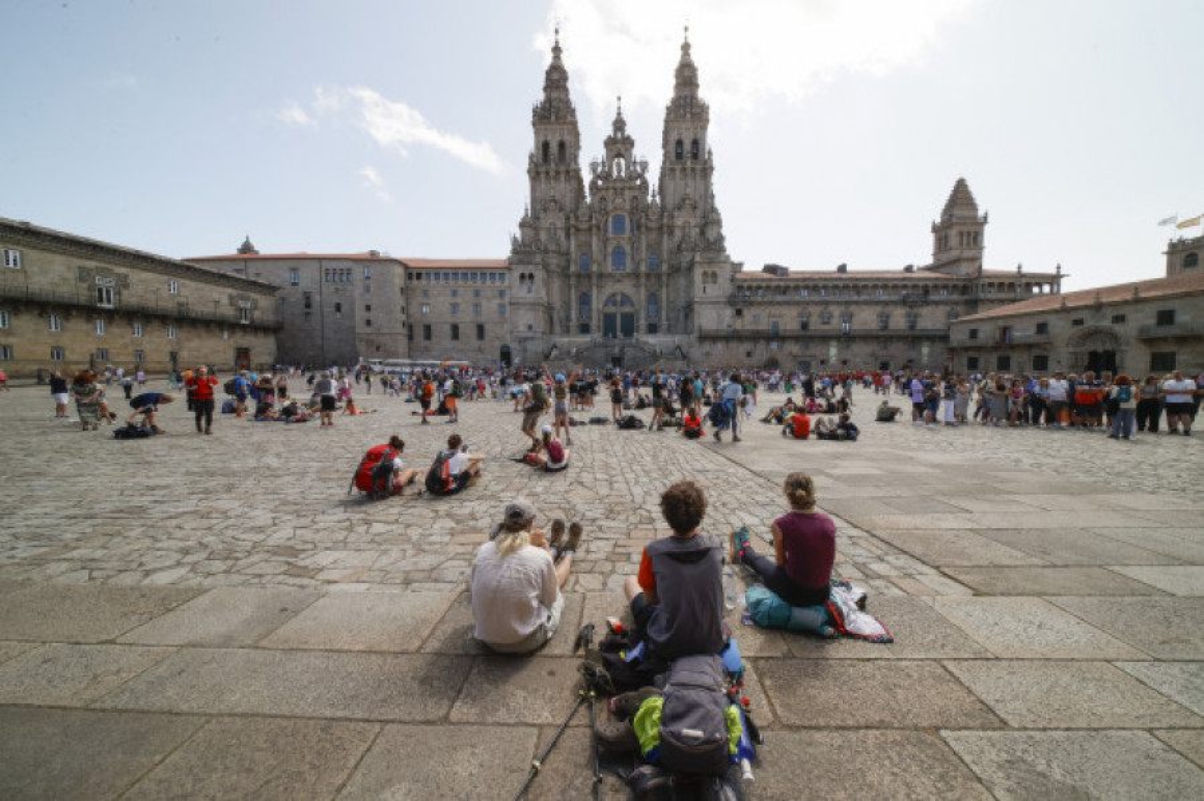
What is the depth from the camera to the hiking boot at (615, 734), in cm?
226.0
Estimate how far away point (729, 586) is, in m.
4.01
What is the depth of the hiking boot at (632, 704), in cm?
242.0
